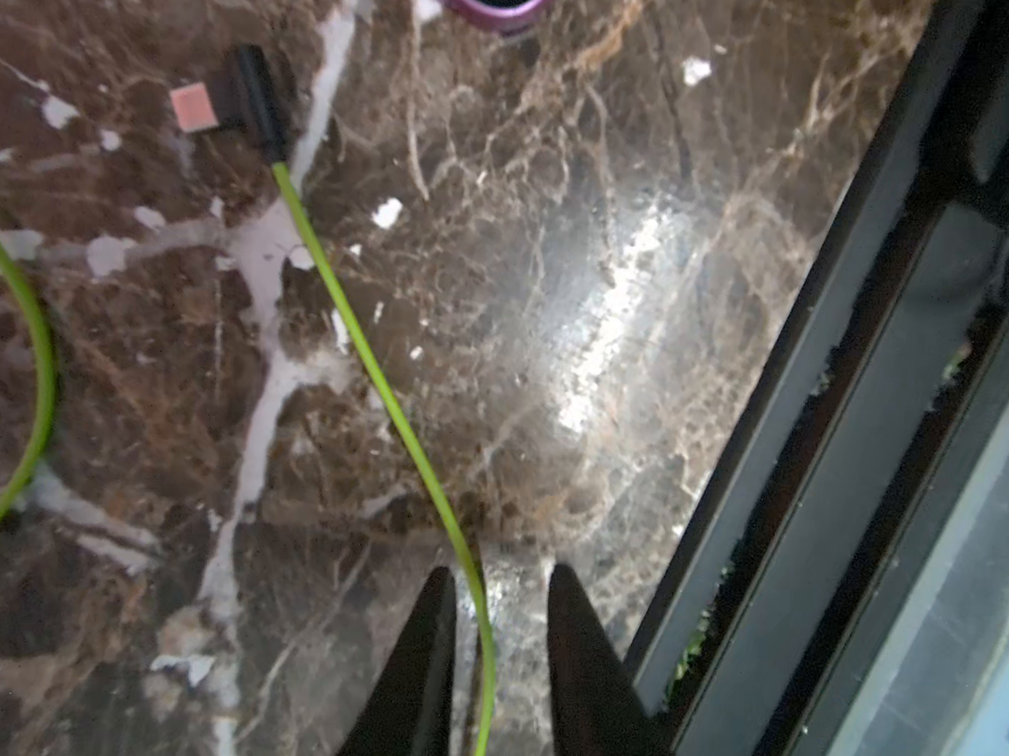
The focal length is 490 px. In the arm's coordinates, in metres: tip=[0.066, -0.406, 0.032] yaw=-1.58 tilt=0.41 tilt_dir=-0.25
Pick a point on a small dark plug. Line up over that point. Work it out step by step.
Small dark plug: pixel (236, 100)
Where the gripper would land: (491, 539)
Gap right in the image ≈ -0.051 m
Gap up in the image ≈ 0.090 m
Image right, in the arm's axes = (cos(yaw), sin(yaw)) = (cos(-1.58), sin(-1.58)) = (-0.009, -1.000)
Image up, in the arm's axes = (-sin(yaw), cos(yaw)) = (1.000, -0.009)
Move = gap right × image right + gap up × image up = -0.051 × (-0.009, -1.000) + 0.090 × (1.000, -0.009) = (0.090, 0.050) m
Target = tip + move = (0.066, -0.406) + (0.090, 0.050) = (0.156, -0.356) m
Length of the move = √(0.090² + 0.050²) = 0.103 m
Lined up before moving (within 0.02 m)? 0.103 ≥ 0.02, so no
